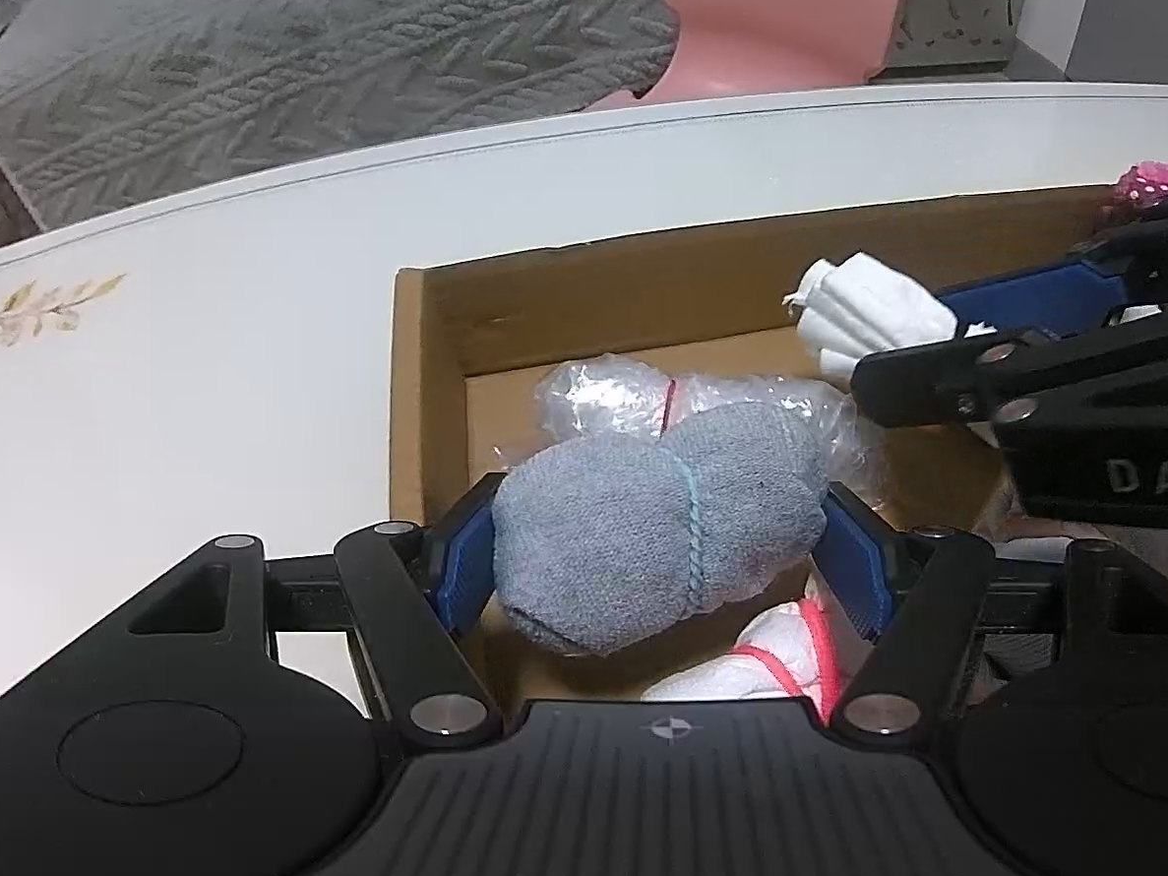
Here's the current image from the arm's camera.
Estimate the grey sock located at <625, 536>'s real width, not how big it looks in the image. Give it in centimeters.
Around 3.3 centimeters.

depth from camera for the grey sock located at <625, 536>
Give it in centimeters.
Around 11.9 centimeters.

